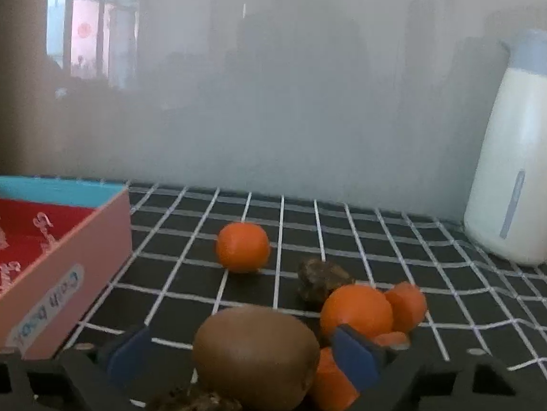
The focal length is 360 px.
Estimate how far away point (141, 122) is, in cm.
43.7
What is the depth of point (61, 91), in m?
0.43
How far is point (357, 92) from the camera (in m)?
0.39
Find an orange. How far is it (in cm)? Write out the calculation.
Pixel: (242, 247)
Opposite edges: (215, 247), (270, 247)
Apparent span = 270 - 215 = 55 px
Physical span ≈ 4.0 cm
Depth = focal length · physical span / apparent span = 360 · 4.0 / 55 = 26.2 cm
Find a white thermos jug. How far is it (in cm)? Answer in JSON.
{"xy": [520, 194], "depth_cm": 28.7}
